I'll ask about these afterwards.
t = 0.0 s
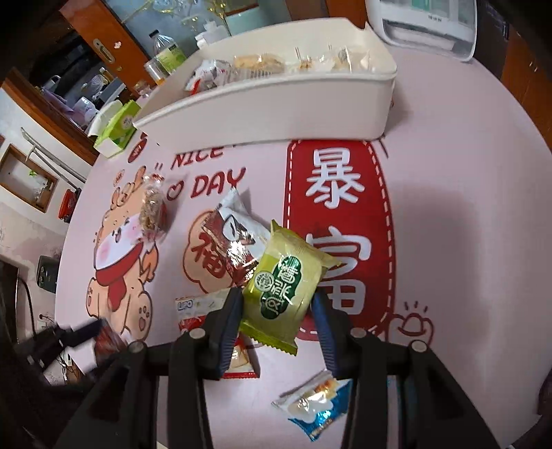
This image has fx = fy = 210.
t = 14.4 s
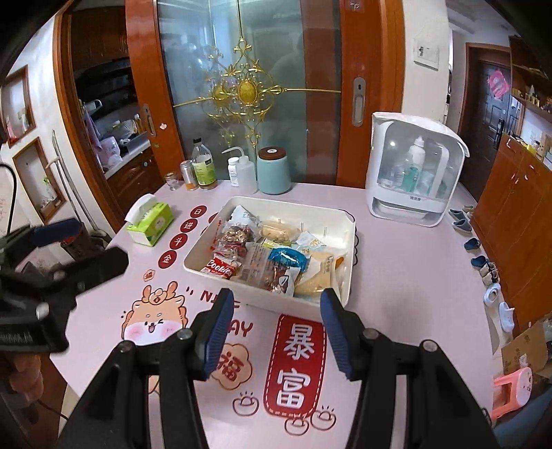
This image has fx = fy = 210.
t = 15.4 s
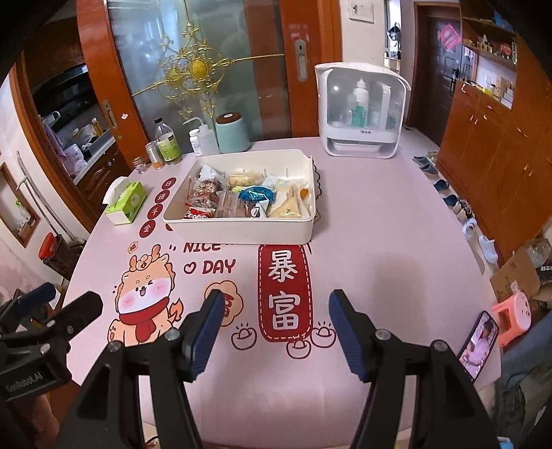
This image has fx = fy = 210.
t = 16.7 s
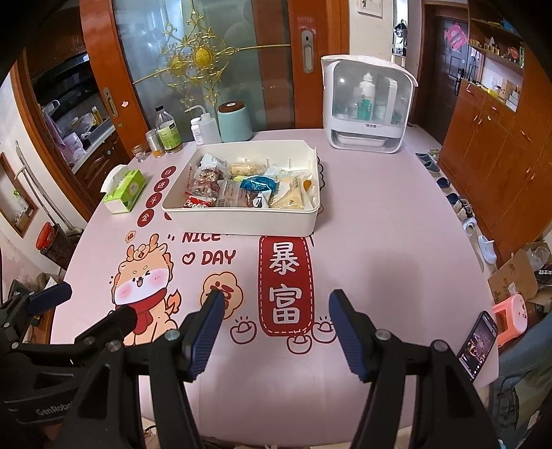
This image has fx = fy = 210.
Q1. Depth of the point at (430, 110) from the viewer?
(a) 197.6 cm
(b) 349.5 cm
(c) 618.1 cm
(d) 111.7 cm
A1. a

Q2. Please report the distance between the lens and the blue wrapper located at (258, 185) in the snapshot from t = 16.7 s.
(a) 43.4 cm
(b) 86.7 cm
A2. a

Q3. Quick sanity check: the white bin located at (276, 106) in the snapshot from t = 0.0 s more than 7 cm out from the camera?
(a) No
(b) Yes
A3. b

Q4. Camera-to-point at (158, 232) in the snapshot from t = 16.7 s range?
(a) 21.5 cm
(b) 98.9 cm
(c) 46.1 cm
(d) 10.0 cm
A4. c

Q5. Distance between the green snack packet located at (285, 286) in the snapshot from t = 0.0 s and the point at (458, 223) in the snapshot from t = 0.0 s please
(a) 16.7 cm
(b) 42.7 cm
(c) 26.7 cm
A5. a

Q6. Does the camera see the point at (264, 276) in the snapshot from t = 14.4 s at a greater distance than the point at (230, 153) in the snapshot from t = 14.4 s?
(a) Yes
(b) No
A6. b

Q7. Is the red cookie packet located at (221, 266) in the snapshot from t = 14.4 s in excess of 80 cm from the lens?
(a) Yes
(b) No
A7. b

